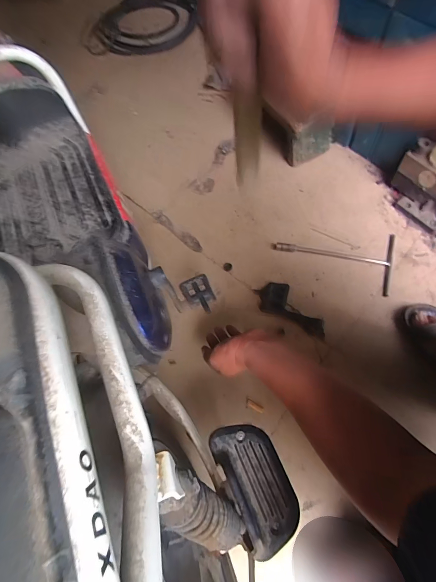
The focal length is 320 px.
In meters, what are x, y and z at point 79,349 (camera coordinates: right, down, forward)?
(-0.125, 0.054, 0.298)

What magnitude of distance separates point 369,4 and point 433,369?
785mm

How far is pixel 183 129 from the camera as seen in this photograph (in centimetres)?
104.4

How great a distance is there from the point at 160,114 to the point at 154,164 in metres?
0.20

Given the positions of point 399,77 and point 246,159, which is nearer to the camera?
point 399,77

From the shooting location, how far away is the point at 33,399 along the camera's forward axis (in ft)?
0.52

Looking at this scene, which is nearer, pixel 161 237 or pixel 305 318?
pixel 305 318

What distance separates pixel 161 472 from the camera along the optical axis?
234 mm

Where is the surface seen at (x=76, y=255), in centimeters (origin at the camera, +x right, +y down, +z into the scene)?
(-17.9, -4.5, 42.0)

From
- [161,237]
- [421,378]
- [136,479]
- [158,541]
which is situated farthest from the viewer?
[161,237]

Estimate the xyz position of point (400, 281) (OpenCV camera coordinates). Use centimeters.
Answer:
(46.2, -2.4, 77.4)

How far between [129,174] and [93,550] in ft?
3.28

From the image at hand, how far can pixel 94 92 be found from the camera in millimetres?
1189

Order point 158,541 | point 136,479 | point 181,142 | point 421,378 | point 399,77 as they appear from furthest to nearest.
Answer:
point 181,142
point 421,378
point 399,77
point 136,479
point 158,541

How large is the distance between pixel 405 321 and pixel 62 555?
2.497ft

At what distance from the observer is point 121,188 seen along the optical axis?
95.8cm

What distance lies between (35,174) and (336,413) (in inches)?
24.54

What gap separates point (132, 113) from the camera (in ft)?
3.59

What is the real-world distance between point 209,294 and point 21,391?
1.501 ft

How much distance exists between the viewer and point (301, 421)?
379 millimetres

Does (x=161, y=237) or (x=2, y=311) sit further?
(x=161, y=237)

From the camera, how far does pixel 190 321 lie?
0.76 metres

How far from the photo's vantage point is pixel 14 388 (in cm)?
16.0
